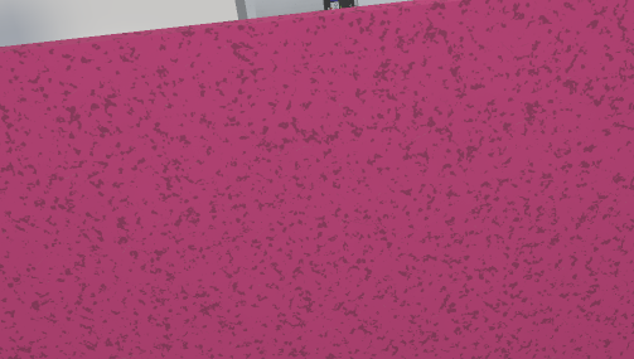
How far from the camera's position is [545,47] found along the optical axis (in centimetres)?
63.2

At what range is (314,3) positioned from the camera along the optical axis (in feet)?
5.522

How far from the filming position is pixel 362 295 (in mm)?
746

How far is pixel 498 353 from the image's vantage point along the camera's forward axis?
78.5 centimetres

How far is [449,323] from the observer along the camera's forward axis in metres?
0.765

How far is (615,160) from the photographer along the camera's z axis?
683mm

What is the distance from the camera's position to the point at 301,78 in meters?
0.643

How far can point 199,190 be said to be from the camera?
2.262 feet
